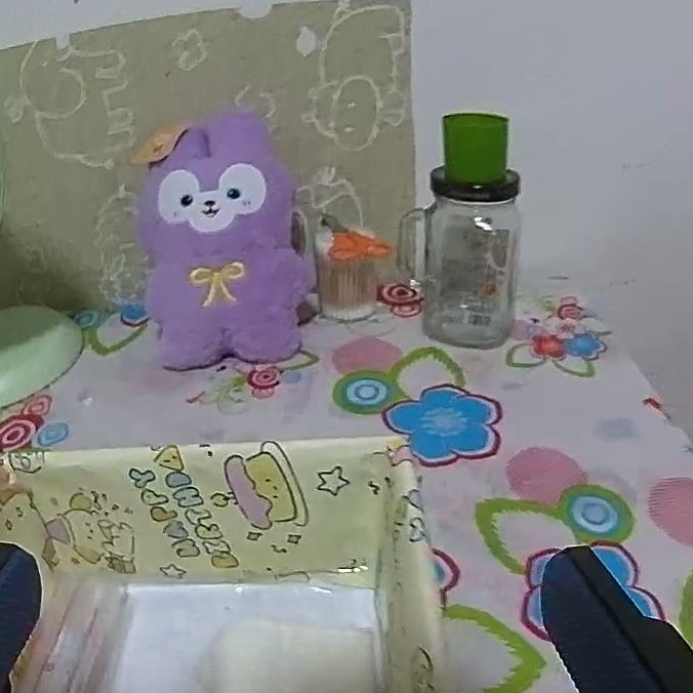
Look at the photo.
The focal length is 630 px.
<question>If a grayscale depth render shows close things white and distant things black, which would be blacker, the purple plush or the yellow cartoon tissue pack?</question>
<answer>The purple plush</answer>
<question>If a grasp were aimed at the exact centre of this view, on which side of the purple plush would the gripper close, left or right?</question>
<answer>Right</answer>
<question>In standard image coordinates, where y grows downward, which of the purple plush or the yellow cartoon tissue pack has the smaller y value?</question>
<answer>The purple plush</answer>
